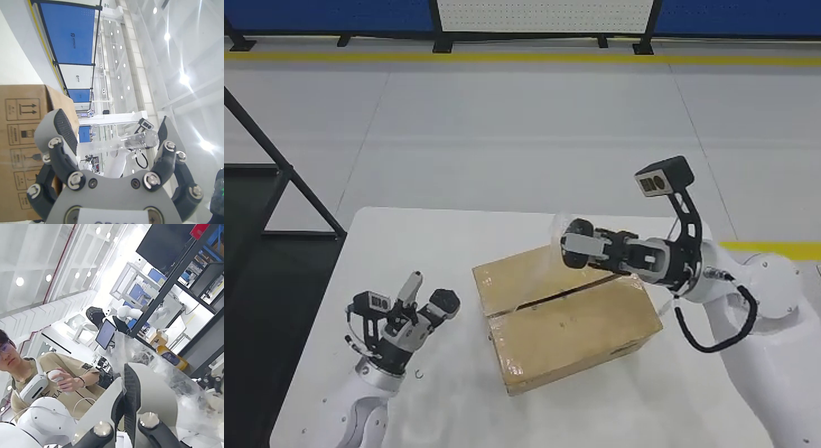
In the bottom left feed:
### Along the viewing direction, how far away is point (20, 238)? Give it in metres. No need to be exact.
4.2

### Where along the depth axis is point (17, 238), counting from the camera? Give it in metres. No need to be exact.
4.1

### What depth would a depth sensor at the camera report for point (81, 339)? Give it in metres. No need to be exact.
5.2

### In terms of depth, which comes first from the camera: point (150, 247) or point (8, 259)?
point (150, 247)

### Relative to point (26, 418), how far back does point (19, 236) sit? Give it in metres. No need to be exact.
3.6

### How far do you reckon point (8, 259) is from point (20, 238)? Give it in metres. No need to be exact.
0.5

